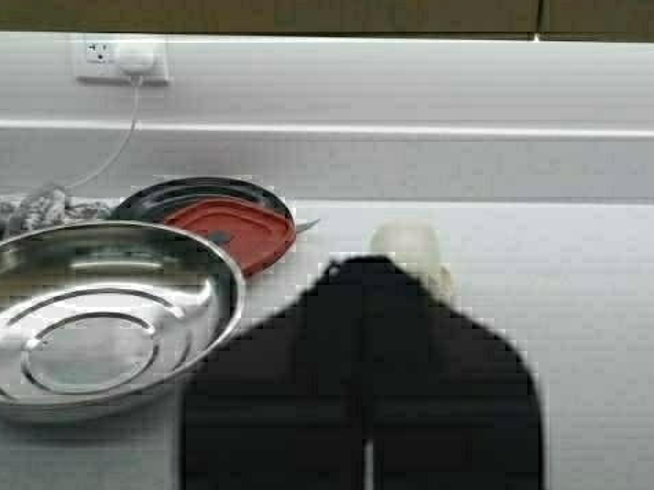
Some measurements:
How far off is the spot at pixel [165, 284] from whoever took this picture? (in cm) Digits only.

83.7

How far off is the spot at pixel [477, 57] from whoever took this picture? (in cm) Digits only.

93.0

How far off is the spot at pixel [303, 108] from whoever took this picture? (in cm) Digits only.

97.7

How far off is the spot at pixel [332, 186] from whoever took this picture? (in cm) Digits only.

100.8

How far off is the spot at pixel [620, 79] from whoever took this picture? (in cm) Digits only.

92.6

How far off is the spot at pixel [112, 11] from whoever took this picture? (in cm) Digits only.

60.7

